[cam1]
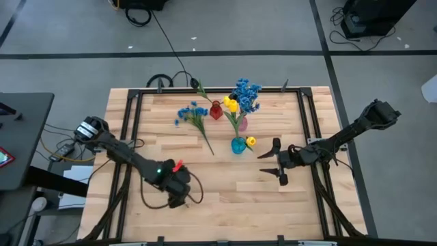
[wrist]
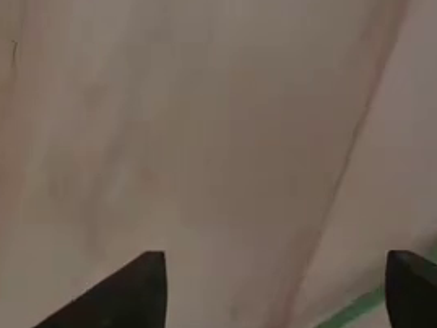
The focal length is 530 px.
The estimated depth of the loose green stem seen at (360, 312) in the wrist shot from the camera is 0.171 m.
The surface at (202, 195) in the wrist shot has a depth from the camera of 0.164 m.
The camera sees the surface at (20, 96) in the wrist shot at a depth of 0.159 m.
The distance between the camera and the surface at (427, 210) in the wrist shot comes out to 0.166 m.
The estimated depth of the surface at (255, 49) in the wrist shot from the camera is 0.158 m.
